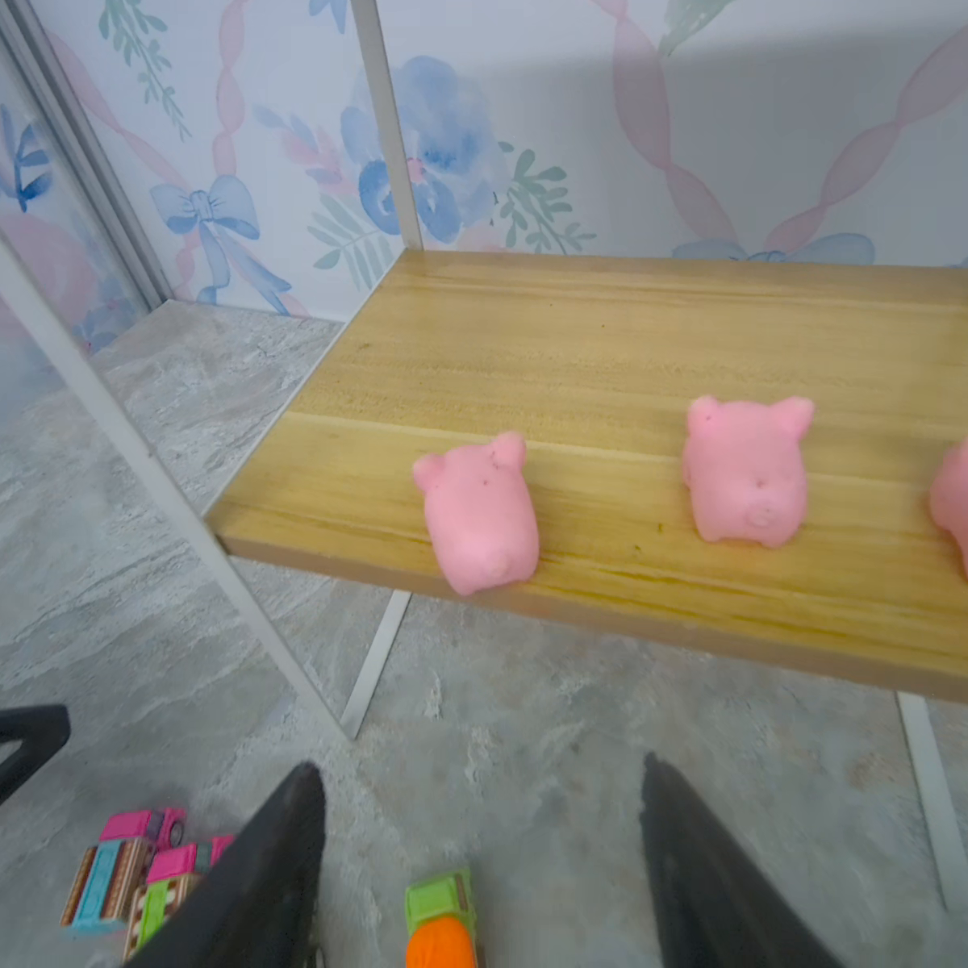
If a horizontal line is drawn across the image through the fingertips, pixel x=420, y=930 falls below it.
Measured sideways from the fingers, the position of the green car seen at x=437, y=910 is 16 mm left.
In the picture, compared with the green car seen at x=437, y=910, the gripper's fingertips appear higher.
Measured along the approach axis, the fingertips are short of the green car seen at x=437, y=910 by 60 mm.
